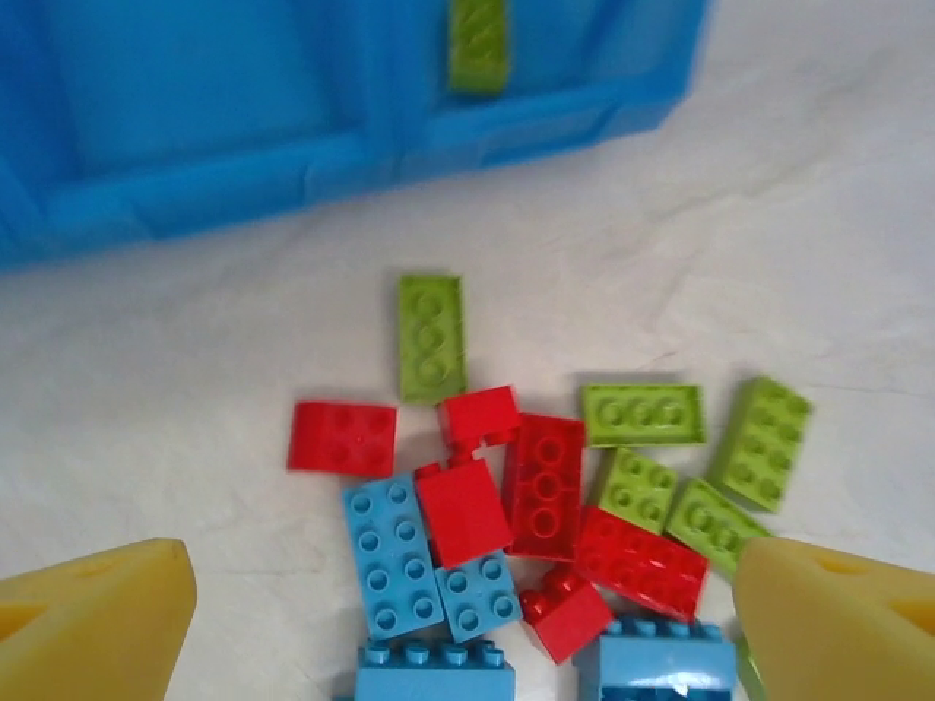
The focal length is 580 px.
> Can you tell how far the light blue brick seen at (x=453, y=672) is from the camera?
22.5 centimeters
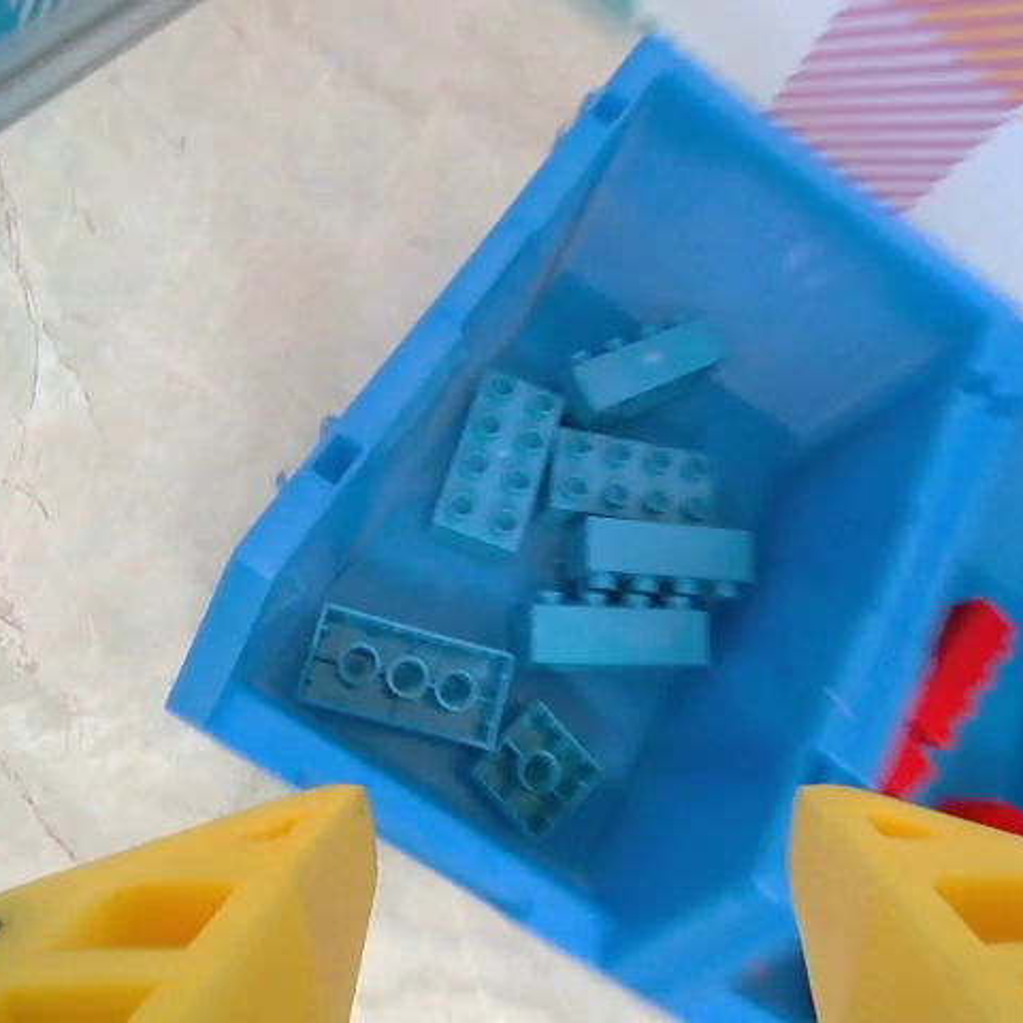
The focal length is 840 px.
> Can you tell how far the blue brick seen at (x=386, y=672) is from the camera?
26.7 centimeters
